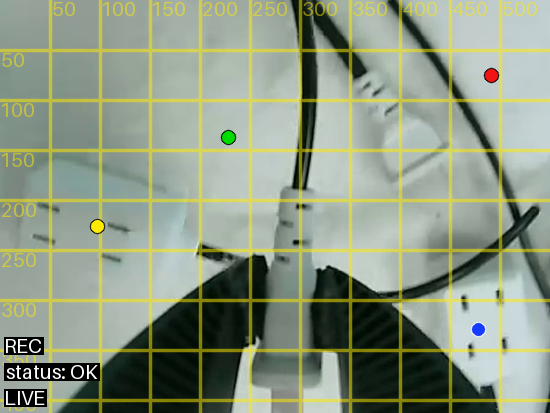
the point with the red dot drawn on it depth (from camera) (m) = 0.179
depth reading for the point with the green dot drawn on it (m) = 0.187
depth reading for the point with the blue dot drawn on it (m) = 0.191
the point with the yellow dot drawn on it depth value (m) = 0.198
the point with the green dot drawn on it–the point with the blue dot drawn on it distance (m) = 0.110
